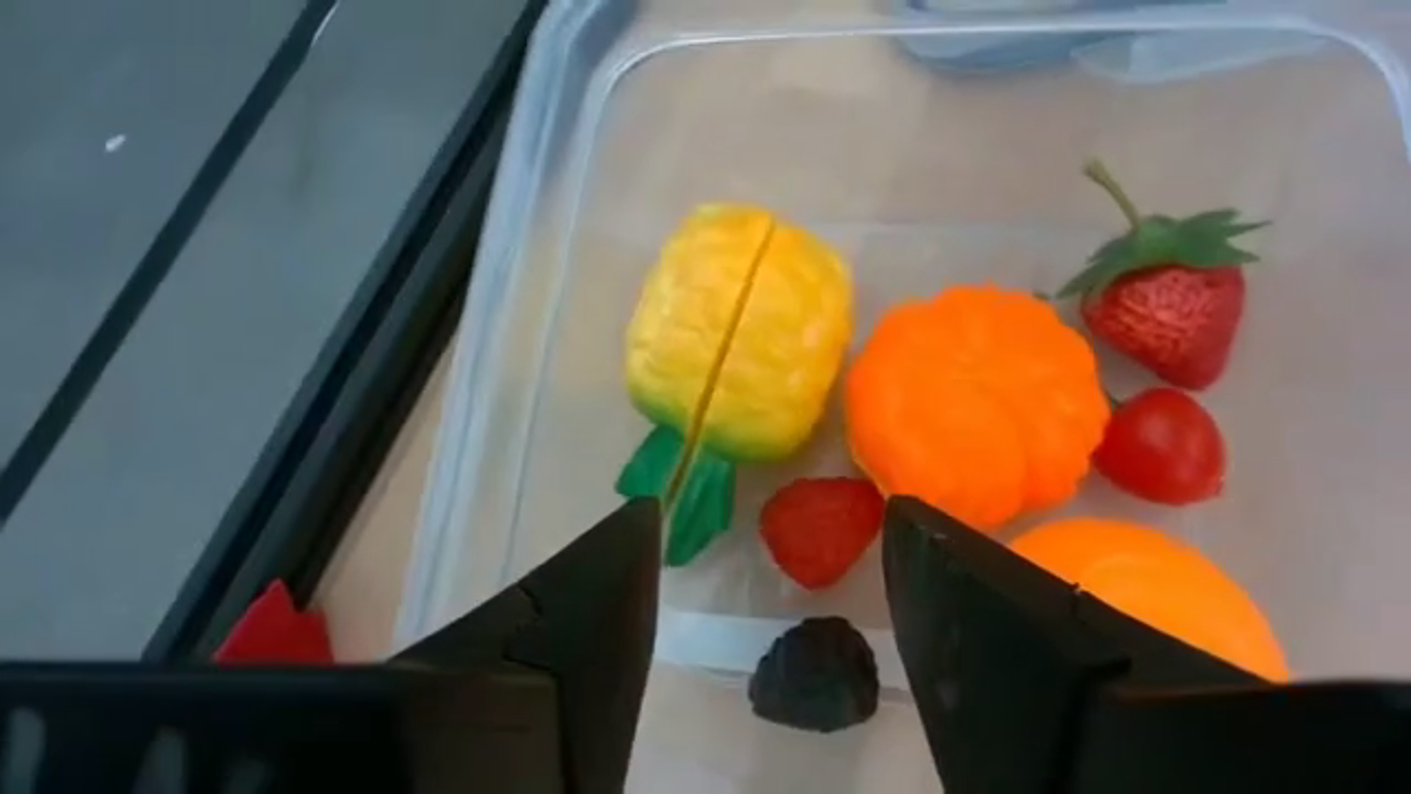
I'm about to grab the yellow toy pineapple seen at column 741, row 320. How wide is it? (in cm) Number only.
4.1
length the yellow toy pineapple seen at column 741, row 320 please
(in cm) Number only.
6.5
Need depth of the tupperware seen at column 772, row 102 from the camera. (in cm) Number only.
20.9
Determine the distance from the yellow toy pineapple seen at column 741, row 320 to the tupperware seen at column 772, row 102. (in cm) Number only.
10.0
